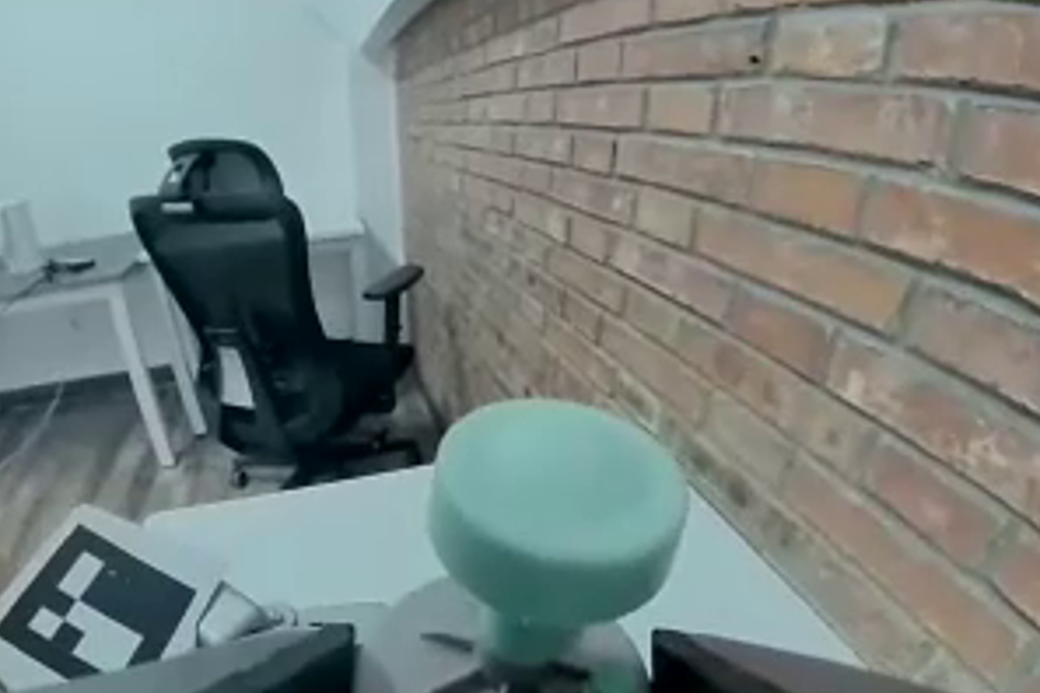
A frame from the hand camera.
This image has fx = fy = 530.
Q1. distance camera the green knob
A1. Approximately 6.6 cm

Q2. Quick one: is the green knob under 5 cm wide?
A2. Yes

